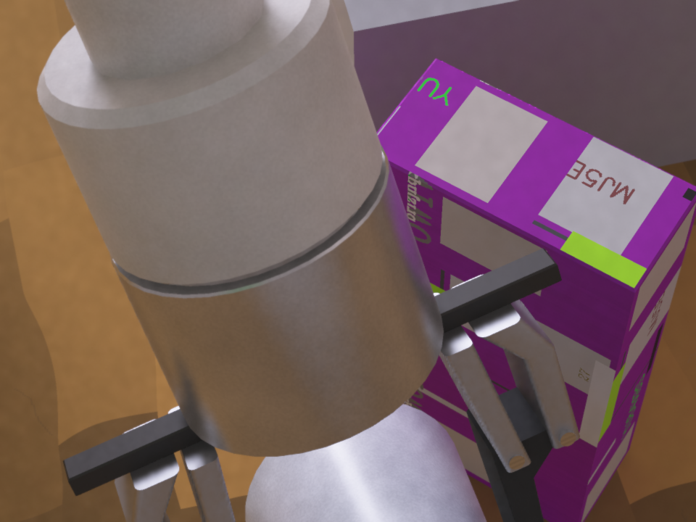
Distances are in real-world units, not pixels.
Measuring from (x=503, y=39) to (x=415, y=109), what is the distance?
111 mm

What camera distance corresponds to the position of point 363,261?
388 millimetres

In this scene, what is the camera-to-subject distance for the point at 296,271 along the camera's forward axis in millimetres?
378

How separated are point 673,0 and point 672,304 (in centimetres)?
12.2

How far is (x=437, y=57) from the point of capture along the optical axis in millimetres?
600

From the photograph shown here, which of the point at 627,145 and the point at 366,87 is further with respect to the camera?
the point at 627,145

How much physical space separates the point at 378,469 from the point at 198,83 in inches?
6.70

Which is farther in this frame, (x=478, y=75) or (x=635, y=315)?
(x=478, y=75)

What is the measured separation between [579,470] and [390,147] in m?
0.141

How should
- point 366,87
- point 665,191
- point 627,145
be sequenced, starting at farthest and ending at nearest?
point 627,145
point 366,87
point 665,191

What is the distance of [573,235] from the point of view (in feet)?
1.562

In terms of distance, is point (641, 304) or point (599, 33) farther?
point (599, 33)

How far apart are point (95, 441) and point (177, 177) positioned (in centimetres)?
28.7

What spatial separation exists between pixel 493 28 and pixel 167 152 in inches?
10.17

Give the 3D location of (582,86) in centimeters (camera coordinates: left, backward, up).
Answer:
(-8.7, -63.5, 6.5)

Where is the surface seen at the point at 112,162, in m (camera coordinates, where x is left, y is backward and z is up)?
(0.050, -0.364, 0.021)

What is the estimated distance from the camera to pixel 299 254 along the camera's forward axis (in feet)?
1.240

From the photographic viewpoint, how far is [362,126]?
385mm

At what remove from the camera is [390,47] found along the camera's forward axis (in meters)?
0.589

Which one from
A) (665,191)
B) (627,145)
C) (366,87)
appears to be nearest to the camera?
(665,191)

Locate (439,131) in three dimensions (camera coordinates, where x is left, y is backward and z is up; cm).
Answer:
(-2.7, -49.6, 3.7)

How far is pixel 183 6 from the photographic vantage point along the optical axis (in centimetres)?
35.5

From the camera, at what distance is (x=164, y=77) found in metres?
0.362
